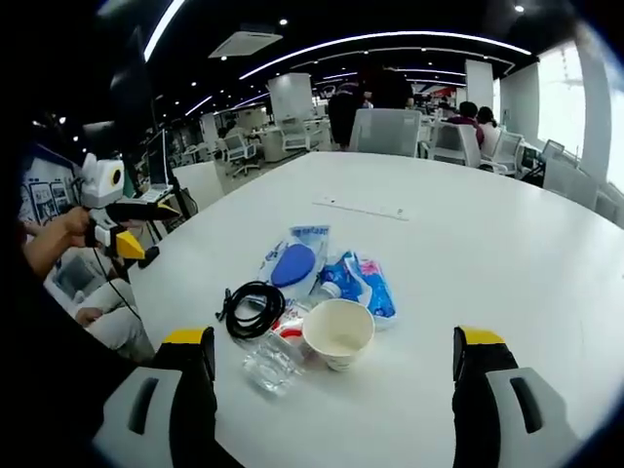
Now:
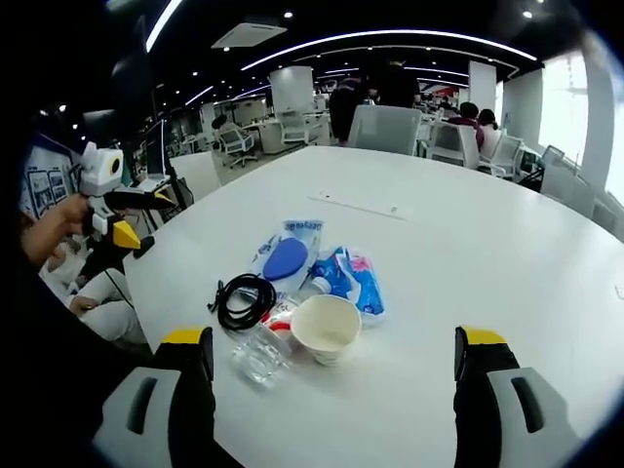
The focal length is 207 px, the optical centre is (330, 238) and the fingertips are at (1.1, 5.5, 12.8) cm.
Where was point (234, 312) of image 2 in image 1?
[243, 320]
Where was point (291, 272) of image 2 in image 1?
[299, 278]
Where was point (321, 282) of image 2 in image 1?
[331, 287]
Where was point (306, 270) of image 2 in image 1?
[315, 275]
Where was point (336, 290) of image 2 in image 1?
[347, 294]
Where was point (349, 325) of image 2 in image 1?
[362, 328]
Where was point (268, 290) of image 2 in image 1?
[277, 297]
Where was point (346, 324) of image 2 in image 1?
[358, 327]
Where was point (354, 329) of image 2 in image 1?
[367, 332]
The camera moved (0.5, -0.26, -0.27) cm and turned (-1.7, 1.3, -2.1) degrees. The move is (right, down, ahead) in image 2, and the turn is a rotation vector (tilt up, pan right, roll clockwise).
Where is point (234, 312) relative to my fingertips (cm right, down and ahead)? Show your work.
In image 1: (243, 320)
Lens distortion: too large to triangulate
Estimated depth ≈ 30.0 cm
Right of the camera ≈ -15.9 cm
Down from the camera ≈ 12.4 cm
From the fingertips = (right, down, depth) - fingertips = (-15.9, 12.4, 30.0) - (1.1, 5.5, 12.8) = (-17.0, 6.9, 17.2) cm
Would closing now pinch that exact spot? no
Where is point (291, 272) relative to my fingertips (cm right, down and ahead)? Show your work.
In image 1: (299, 278)
Lens distortion: small
Without the rotation = (299, 278) rotated by (1.7, -1.3, 2.1) degrees = (293, 271)
Disparity in x = 293 - 291 = 2 px, too small to triangulate
Estimated depth ≈ 36.5 cm
Right of the camera ≈ -7.1 cm
Down from the camera ≈ 6.2 cm
From the fingertips = (right, down, depth) - fingertips = (-7.1, 6.2, 36.5) - (1.1, 5.5, 12.8) = (-8.2, 0.7, 23.7) cm
Would closing now pinch that exact spot? no
